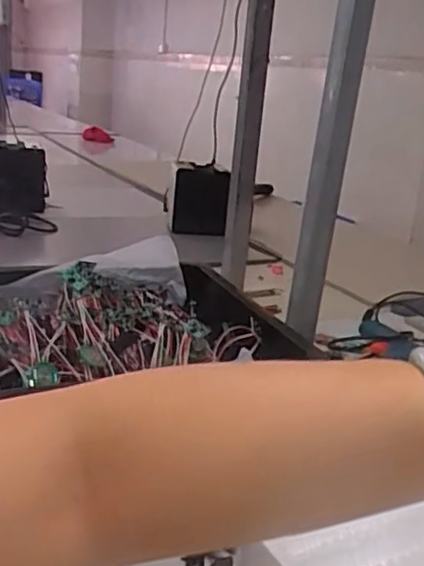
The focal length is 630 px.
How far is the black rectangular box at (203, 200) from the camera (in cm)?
135.4
